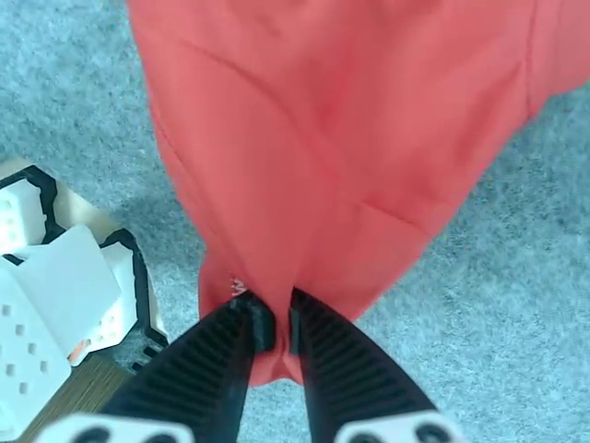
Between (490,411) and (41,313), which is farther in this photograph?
(490,411)

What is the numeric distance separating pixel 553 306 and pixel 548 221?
52mm

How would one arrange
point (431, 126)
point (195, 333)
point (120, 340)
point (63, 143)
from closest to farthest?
point (195, 333) → point (431, 126) → point (63, 143) → point (120, 340)

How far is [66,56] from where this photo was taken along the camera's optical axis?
179 millimetres

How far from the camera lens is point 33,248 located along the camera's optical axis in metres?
0.20

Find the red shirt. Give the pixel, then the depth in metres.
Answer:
[349,138], 0.156 metres

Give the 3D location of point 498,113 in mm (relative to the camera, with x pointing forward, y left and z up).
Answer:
(154, -76, 38)

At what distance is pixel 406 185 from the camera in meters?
0.16

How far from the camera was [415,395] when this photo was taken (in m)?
0.08

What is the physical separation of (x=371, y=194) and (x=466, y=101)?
1.85 inches

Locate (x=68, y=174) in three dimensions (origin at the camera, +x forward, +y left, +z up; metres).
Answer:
(0.204, 0.108, 0.021)

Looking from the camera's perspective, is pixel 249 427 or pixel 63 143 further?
pixel 249 427

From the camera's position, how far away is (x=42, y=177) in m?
0.21

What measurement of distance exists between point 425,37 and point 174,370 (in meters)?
0.13

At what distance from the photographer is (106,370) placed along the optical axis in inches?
11.11

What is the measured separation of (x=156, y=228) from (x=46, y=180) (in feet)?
0.20

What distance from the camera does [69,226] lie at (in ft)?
0.76

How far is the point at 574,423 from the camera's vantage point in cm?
26.3
